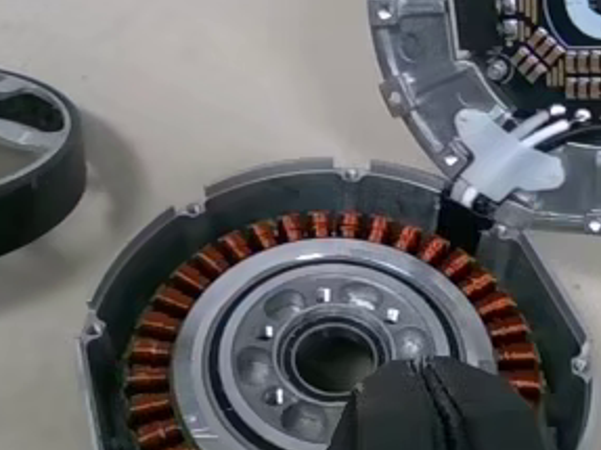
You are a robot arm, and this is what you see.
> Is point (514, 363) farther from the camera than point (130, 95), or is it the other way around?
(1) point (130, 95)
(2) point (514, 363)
1
